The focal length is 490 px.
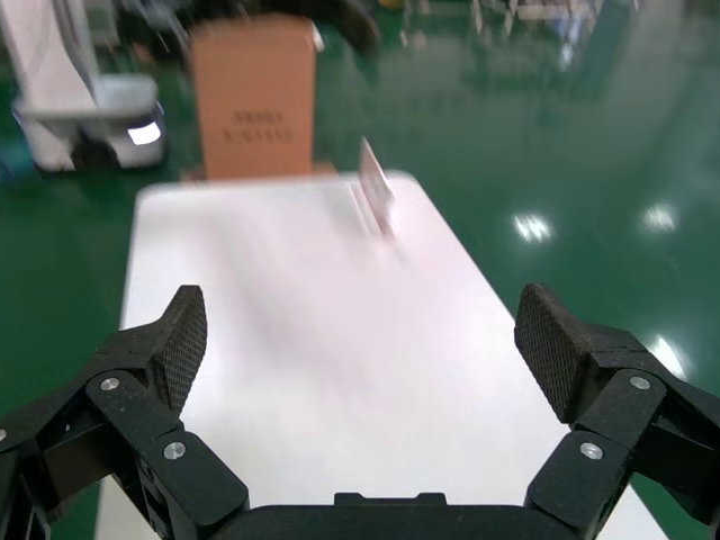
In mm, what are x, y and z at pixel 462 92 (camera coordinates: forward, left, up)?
(2974, -611, 1058)

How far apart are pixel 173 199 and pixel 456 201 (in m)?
1.451

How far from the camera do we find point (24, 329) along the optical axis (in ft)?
4.684

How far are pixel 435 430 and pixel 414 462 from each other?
0.048 metres

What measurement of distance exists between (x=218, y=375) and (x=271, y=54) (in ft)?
3.895

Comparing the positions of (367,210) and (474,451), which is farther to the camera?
(367,210)

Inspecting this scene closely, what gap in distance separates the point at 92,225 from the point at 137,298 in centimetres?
136.8

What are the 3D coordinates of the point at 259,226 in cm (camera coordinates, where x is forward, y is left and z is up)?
(83.9, 17.4, 7.4)

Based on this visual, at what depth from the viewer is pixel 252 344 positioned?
641 mm

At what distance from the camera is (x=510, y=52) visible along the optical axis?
348.0 centimetres

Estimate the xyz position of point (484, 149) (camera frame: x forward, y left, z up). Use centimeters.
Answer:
(247.2, -61.2, 59.8)

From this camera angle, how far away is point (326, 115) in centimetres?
268.7

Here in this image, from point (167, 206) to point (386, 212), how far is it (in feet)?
1.309

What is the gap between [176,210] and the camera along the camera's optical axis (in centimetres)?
86.9

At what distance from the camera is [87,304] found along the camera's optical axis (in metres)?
1.510

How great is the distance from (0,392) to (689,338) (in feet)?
6.651

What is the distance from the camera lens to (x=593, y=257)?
6.128 feet

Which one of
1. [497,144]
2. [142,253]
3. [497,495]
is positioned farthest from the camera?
[497,144]

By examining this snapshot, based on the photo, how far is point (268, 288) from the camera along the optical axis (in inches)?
28.40

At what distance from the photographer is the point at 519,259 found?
1.853 m

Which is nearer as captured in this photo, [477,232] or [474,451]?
[474,451]

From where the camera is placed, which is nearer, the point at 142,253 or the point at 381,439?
the point at 381,439

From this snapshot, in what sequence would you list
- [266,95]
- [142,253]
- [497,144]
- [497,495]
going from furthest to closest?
[497,144], [266,95], [142,253], [497,495]
